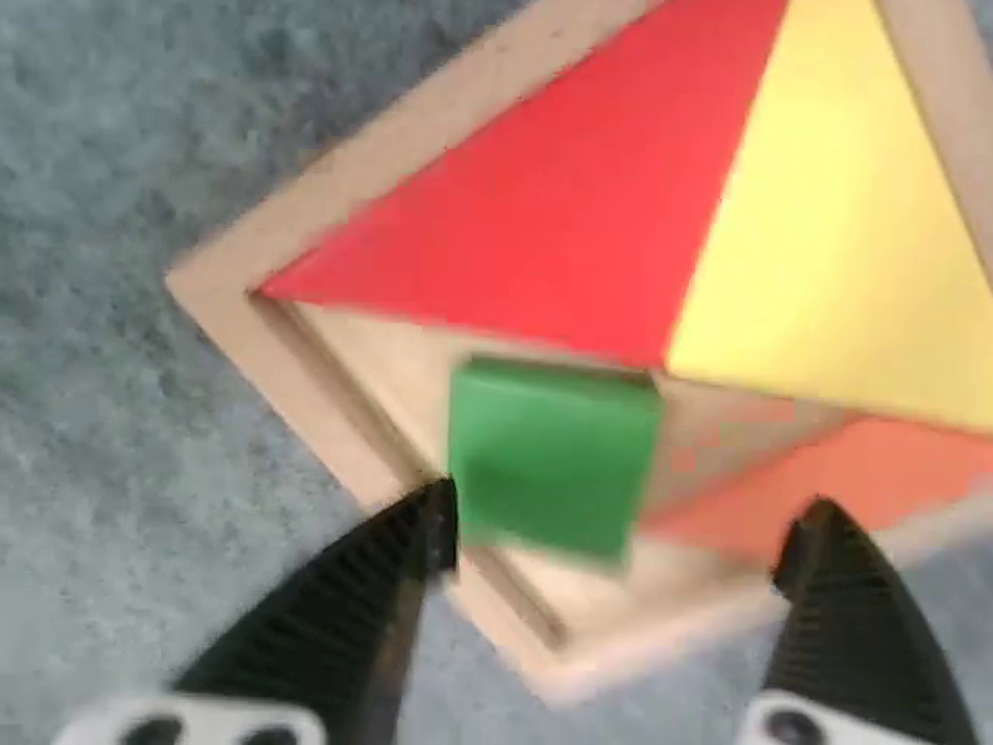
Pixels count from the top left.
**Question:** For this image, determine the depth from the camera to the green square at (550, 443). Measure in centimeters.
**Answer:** ~12.9 centimeters

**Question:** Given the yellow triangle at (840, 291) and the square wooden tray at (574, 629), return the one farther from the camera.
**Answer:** the square wooden tray

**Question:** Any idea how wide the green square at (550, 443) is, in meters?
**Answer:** ~0.037 meters

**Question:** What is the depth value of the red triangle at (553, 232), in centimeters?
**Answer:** ~11.5 centimeters

